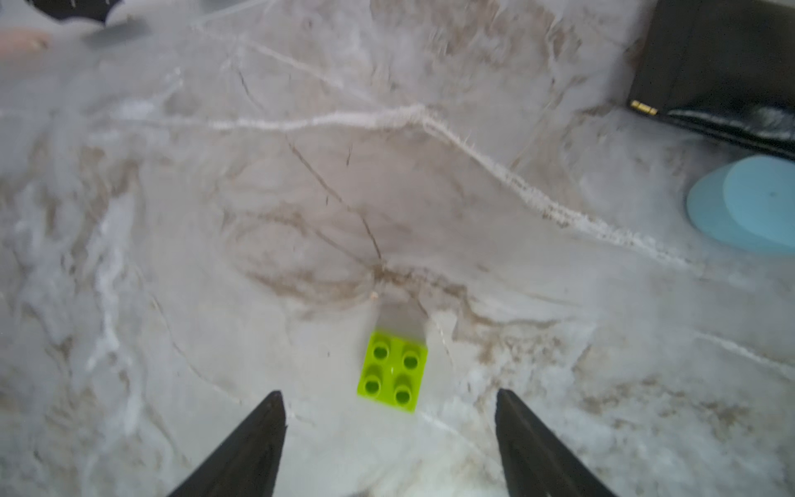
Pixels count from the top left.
If the flat black pouch @ (723, 64) is struck on the side facing toward the lime brick @ (392, 371), which way does it get knocked from the camera's view, left or right?
right
If I exchange the positions of the flat black pouch @ (723, 64) and the lime brick @ (392, 371), which way does the flat black pouch @ (723, 64) travel in this photo, left or right?
left
